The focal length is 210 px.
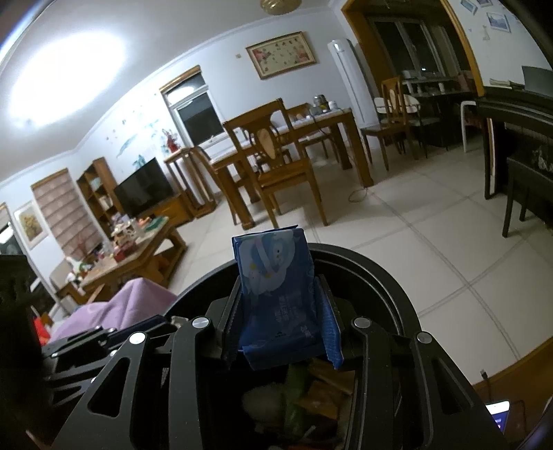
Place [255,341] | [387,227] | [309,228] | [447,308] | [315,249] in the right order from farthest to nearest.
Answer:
[309,228], [387,227], [447,308], [315,249], [255,341]

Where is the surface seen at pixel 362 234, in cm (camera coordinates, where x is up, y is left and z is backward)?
(-1.3, -57.9, -139.5)

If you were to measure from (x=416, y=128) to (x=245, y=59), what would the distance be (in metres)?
2.773

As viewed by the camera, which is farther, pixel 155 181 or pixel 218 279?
pixel 155 181

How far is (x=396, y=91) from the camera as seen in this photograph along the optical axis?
177.8 centimetres

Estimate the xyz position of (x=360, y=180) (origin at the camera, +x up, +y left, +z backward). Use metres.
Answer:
(0.514, -0.818, -1.972)

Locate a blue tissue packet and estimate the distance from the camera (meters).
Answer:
(276,290), 0.113 meters

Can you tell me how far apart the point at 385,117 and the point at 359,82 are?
66.0 cm

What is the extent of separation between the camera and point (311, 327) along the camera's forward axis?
0.106 m

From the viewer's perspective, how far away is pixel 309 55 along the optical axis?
2585 mm

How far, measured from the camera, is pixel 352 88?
8.472 ft

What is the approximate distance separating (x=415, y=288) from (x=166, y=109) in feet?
13.284

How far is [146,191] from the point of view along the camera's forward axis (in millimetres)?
3159

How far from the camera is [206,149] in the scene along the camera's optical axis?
3.331 metres

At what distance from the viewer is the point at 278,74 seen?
276.7cm

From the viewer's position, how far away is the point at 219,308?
95mm

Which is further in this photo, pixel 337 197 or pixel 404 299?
pixel 337 197

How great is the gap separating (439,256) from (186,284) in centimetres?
191.9
